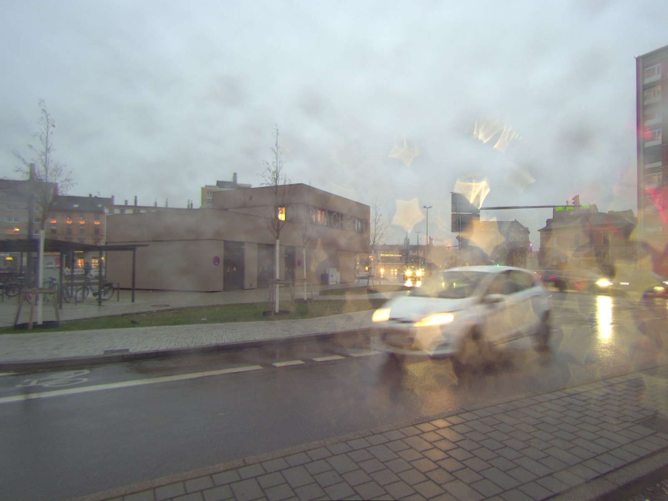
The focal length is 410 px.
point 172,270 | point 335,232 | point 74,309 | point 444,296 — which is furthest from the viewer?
point 335,232

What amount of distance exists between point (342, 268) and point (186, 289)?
16554mm

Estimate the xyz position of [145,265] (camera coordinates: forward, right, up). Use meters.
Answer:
(25.83, -11.34, -0.89)

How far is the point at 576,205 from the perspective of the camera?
27031 mm

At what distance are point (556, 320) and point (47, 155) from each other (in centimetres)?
1324

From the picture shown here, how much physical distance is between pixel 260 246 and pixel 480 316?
23.0 meters

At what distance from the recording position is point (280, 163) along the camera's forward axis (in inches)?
529

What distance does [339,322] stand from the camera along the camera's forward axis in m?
9.79

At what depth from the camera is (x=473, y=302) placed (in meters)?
6.25

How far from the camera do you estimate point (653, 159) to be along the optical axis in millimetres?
67351

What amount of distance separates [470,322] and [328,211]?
30.2m

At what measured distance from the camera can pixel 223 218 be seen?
79.8 feet

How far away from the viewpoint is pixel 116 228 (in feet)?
89.2

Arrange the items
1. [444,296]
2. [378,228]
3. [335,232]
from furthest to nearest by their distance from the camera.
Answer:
[335,232] > [378,228] > [444,296]

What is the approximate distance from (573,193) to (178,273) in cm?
2618

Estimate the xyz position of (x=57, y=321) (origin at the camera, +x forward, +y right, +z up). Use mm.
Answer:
(12395, -7886, -1954)

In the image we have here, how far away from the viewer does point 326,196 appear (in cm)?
3506

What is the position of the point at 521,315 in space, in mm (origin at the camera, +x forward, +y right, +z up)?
(6955, 3271, -1089)

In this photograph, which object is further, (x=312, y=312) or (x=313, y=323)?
(x=312, y=312)

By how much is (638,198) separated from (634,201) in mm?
792

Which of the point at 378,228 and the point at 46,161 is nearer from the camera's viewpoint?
the point at 46,161

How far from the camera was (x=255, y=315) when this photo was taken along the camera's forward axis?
12.3 m

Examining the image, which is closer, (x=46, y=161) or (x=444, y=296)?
(x=444, y=296)
